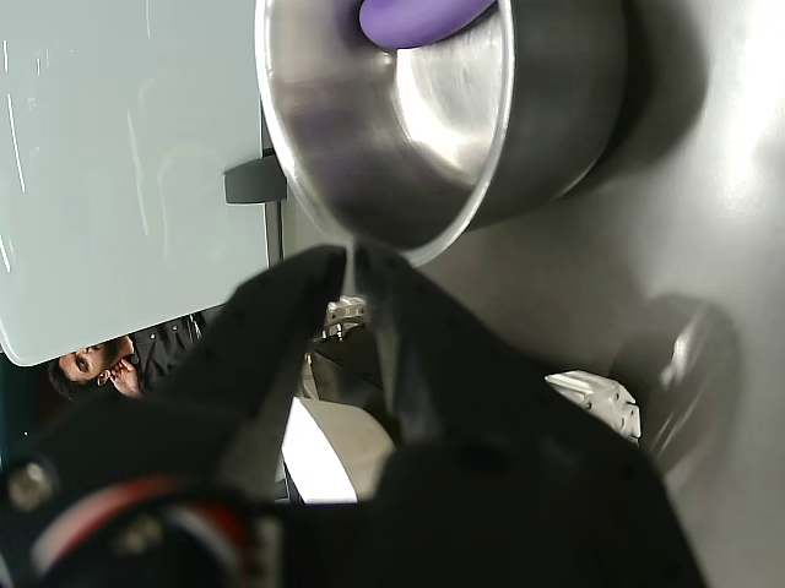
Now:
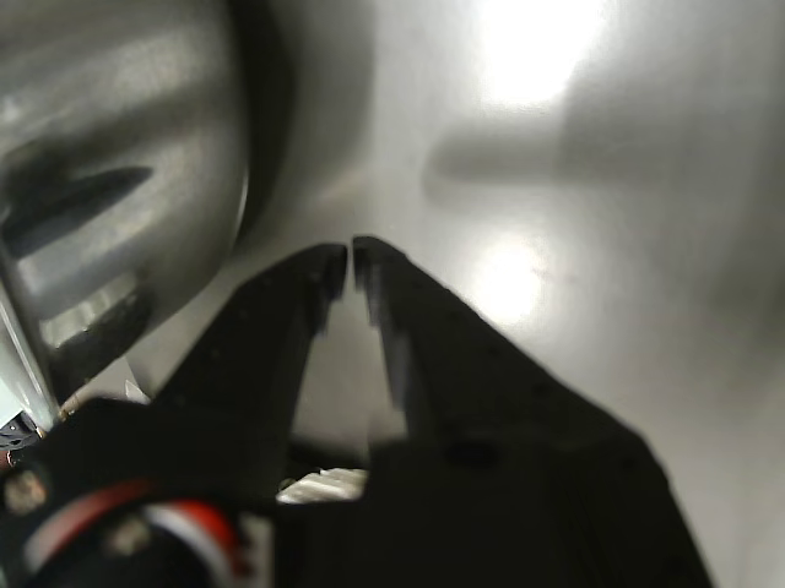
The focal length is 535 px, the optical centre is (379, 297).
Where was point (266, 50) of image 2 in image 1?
[636, 61]
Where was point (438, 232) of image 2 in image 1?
[720, 206]
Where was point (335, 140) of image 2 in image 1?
[670, 131]
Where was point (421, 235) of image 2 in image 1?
[709, 206]
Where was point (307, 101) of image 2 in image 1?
[657, 101]
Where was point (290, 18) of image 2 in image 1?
[657, 46]
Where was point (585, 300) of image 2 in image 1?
out of view
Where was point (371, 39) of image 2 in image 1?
[706, 77]
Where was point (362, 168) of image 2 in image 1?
[683, 154]
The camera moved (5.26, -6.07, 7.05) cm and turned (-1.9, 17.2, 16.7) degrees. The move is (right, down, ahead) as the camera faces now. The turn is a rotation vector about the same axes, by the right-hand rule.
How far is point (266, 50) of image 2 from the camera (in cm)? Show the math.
In image 1: (636, 61)
Lens distortion: too large to triangulate
Depth by eye ≈ 14.3 cm
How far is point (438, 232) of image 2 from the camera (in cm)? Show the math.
In image 1: (720, 206)
Lens distortion: too large to triangulate
Depth by eye ≈ 14.7 cm
